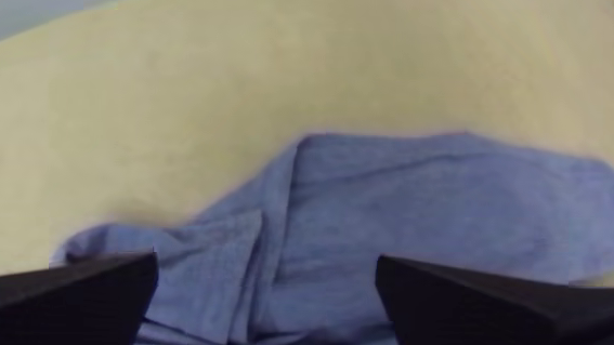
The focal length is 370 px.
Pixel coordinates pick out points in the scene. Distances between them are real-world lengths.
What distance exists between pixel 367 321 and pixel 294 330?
0.04 metres

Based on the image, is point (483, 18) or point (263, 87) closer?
point (263, 87)

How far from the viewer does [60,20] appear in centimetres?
23.7

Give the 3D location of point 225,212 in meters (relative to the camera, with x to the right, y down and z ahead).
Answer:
(-0.045, 0.022, 0.203)

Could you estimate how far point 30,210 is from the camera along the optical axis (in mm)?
191

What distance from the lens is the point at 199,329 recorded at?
0.18 meters

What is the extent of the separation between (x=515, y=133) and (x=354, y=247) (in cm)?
15.8

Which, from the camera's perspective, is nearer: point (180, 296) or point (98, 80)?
point (180, 296)

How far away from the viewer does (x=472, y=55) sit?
0.882ft

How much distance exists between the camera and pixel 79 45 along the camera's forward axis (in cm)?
23.0

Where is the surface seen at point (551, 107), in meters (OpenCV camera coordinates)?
(0.211, -0.054, 0.267)

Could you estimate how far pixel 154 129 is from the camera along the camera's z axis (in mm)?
218

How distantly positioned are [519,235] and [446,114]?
0.10 metres

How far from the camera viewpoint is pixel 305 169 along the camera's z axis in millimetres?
215

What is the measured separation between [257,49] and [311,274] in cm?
15.2

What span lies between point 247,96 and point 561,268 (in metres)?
0.25

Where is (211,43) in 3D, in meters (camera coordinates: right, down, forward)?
(-0.065, -0.090, 0.242)

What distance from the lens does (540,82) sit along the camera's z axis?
27.3 centimetres

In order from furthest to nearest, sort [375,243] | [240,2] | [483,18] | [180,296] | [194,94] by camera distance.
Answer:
1. [483,18]
2. [240,2]
3. [194,94]
4. [375,243]
5. [180,296]

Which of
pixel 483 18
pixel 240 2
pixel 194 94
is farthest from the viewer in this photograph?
pixel 483 18

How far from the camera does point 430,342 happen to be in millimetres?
77

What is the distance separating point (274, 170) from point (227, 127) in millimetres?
43

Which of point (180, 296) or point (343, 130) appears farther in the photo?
point (343, 130)
